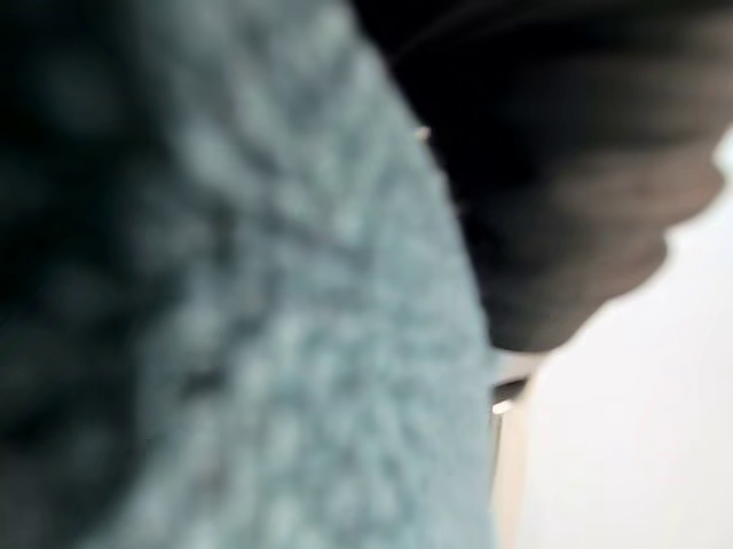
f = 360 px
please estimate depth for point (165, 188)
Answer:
3.5 centimetres
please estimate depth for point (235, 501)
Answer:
5.0 centimetres
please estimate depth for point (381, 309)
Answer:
6.4 centimetres
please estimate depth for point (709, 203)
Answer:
12.2 centimetres
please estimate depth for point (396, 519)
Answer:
6.1 centimetres
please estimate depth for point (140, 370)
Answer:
3.5 centimetres
